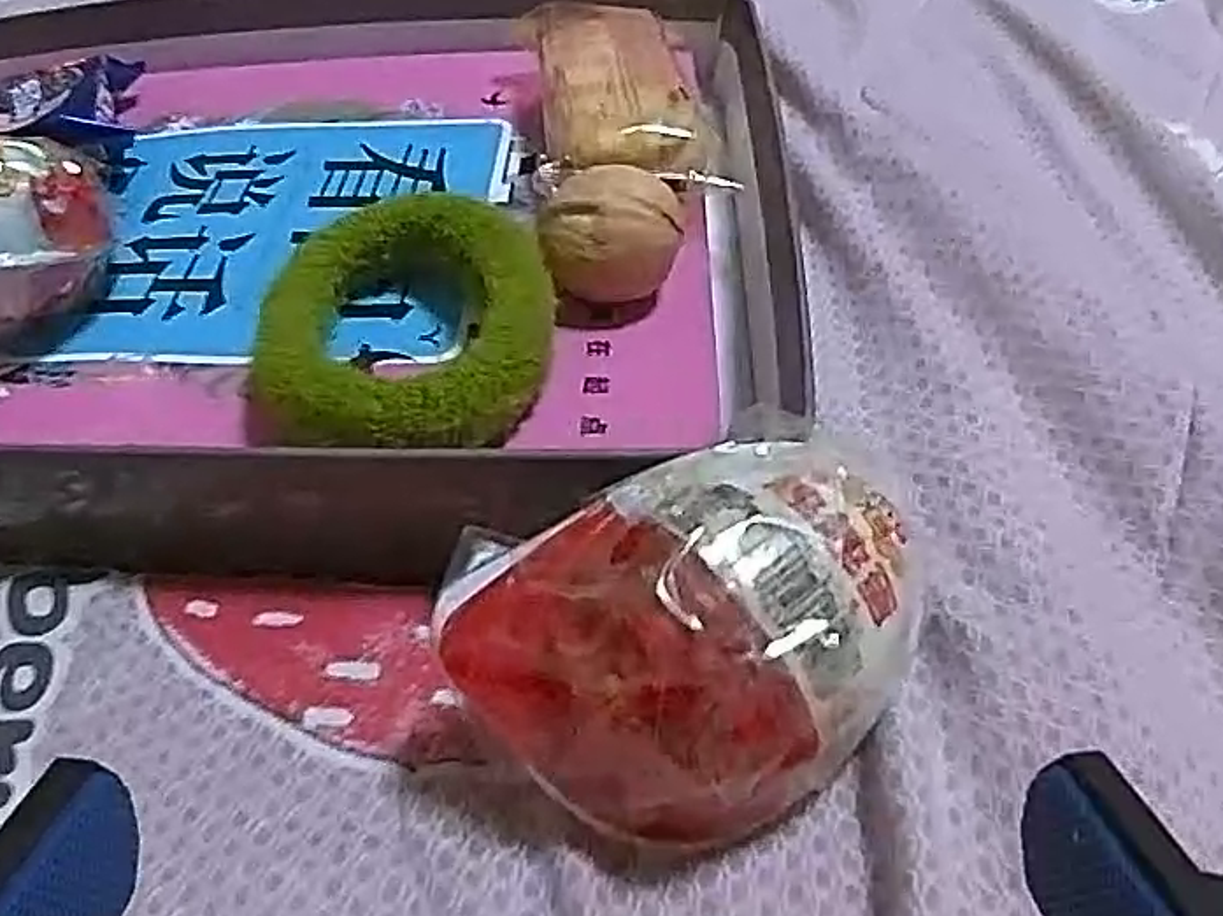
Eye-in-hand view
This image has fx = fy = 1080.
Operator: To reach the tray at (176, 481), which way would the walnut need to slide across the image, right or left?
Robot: left
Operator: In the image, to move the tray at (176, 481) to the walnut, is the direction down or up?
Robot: up
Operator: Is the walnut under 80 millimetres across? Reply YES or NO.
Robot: YES
